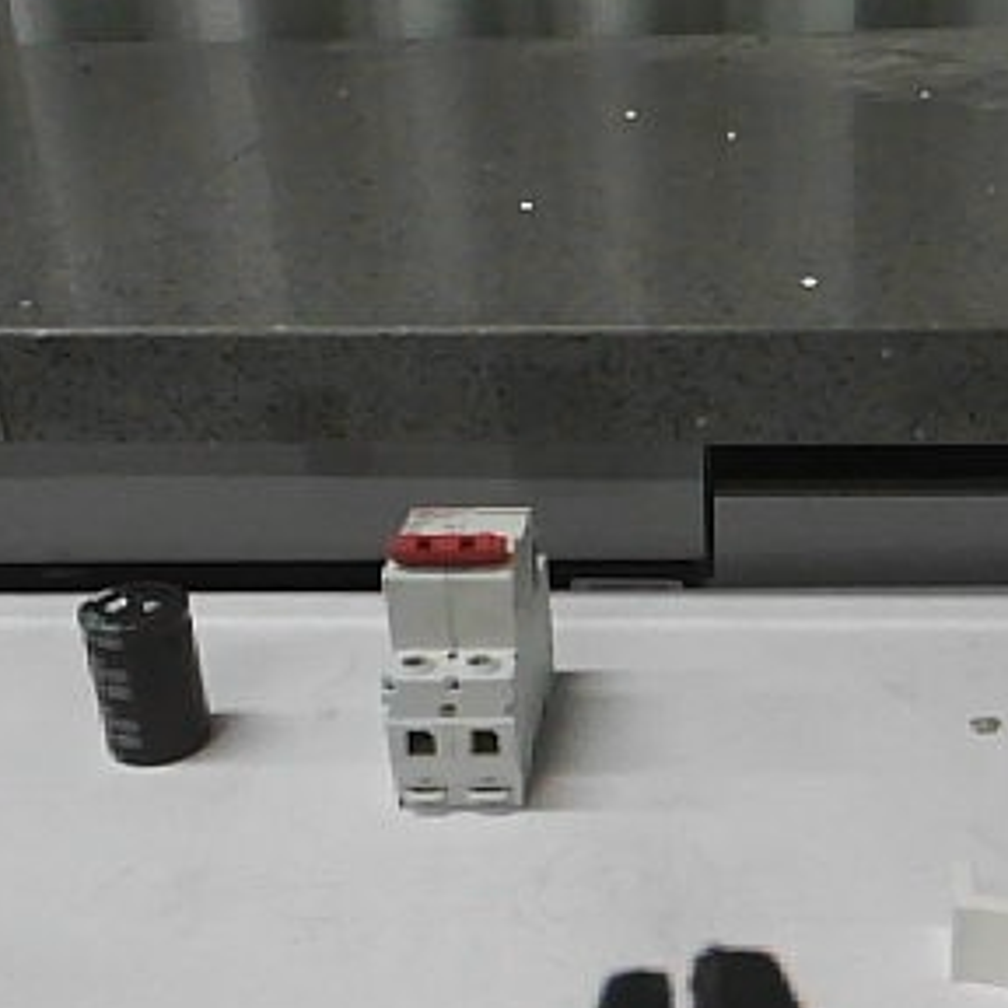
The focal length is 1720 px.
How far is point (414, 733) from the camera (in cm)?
46.0
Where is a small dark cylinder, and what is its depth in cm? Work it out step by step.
Location: (138, 628)
Edges: (128, 587), (166, 762)
Size in the image = sqrt((166 - 128)**2 + (762 - 587)**2) = 179 px
Actual size ~ 5.1 cm
Depth = focal length * actual size / size in the image = 1720 * 5.1 / 179 = 49.0 cm
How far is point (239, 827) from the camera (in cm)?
47.1
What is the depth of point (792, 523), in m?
0.58
